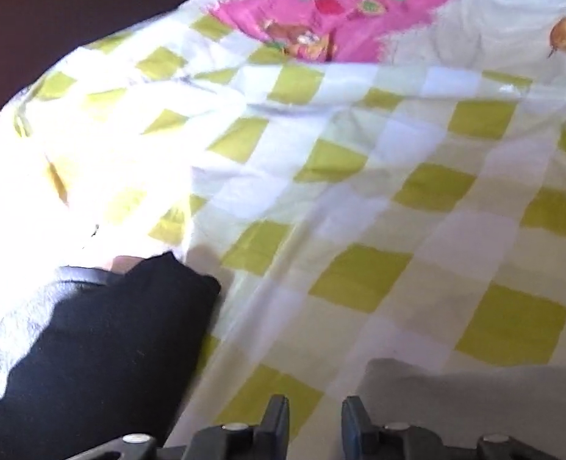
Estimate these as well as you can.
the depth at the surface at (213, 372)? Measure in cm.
29.1 centimeters, roughly.
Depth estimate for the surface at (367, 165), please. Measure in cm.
Looks like 42.3 centimeters.
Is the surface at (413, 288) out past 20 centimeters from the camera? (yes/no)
Yes
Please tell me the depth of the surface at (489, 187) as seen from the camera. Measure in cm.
I'd say 34.1 centimeters.
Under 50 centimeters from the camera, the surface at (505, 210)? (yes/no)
Yes
